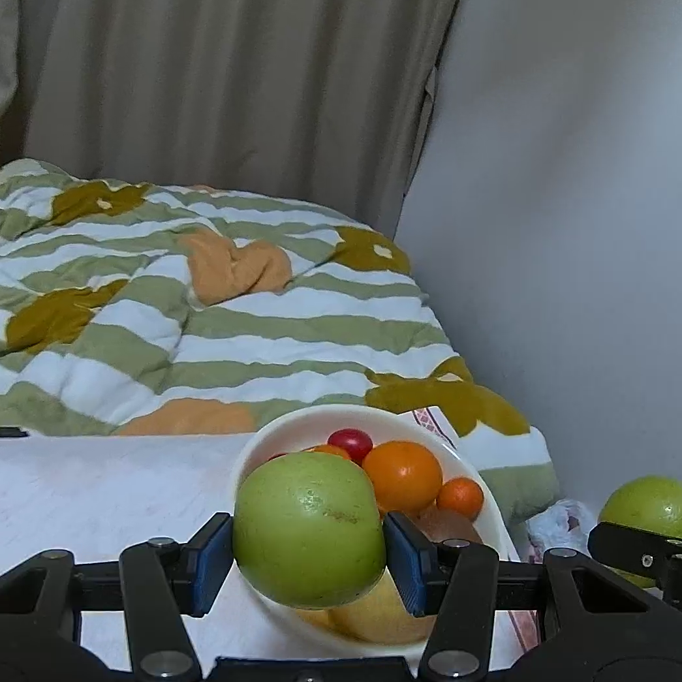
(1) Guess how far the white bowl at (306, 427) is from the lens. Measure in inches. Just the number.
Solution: 15
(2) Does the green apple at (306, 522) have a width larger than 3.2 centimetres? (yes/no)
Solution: yes
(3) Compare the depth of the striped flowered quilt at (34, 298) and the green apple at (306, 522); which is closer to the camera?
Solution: green apple
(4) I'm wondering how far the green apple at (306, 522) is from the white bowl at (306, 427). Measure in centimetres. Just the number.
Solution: 24
